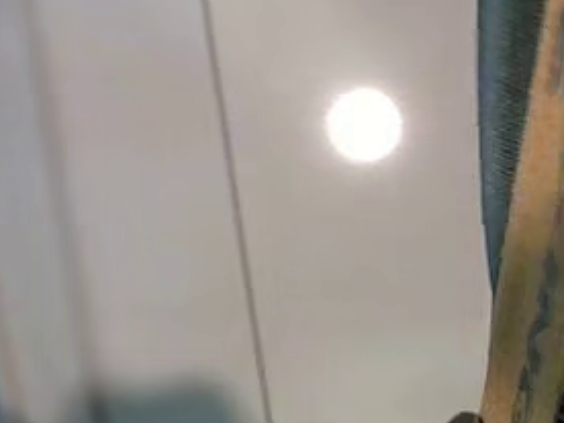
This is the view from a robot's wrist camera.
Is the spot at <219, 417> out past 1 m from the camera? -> No
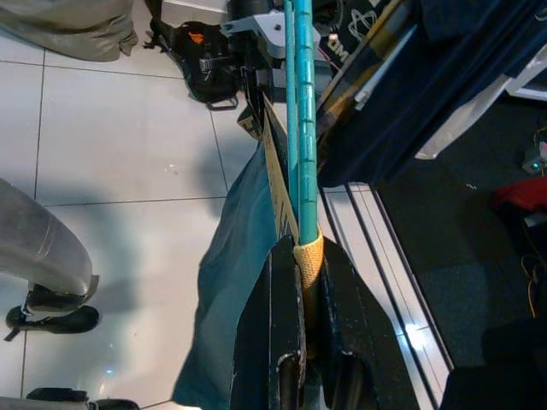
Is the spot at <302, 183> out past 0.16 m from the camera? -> No
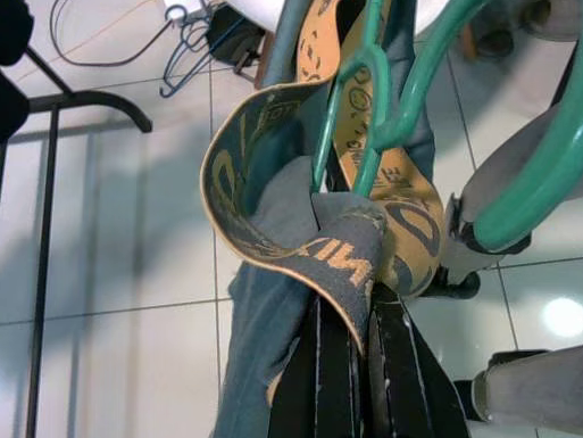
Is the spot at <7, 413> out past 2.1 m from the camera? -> No
